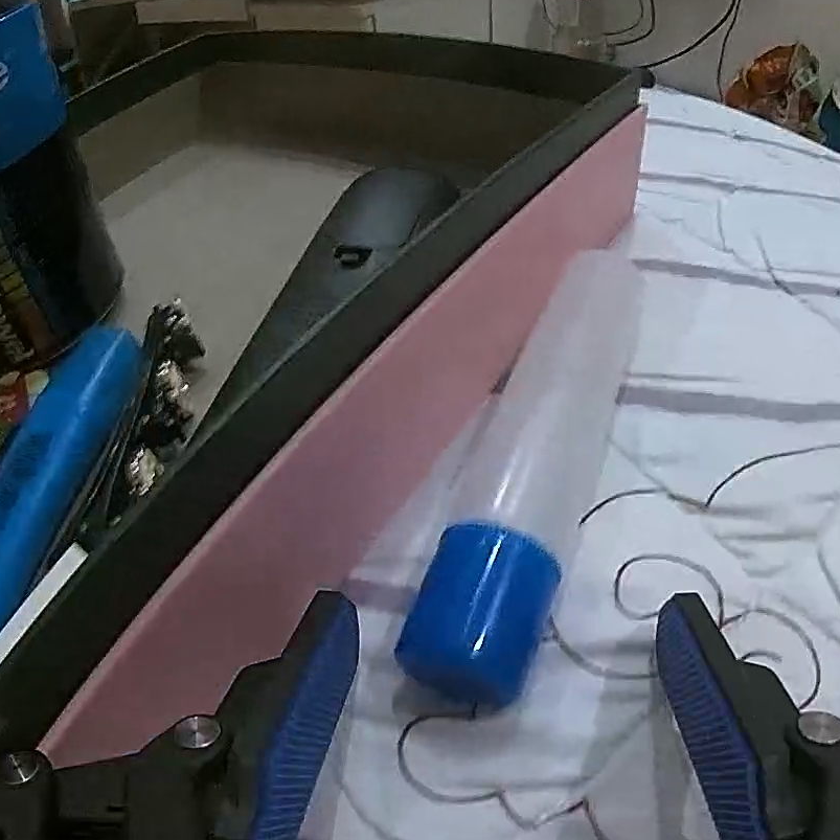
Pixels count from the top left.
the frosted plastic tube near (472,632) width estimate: 2.7 cm
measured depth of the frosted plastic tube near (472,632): 10.4 cm
